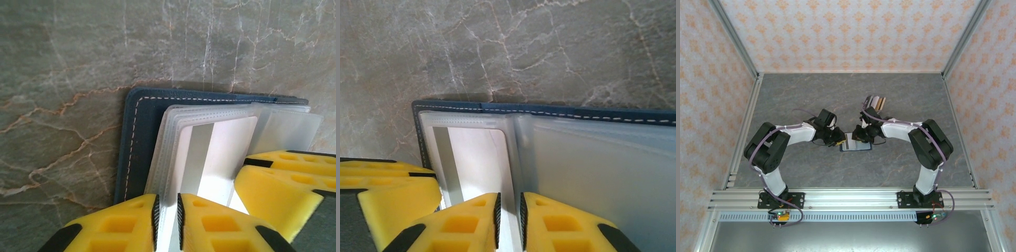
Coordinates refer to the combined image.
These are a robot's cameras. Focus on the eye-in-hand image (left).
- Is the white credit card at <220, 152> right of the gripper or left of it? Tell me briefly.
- My answer: right.
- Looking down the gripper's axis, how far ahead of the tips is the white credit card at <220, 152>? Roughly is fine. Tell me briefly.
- 2cm more.
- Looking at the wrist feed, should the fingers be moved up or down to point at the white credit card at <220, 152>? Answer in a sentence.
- It has to go up to point at the white credit card at <220, 152>.
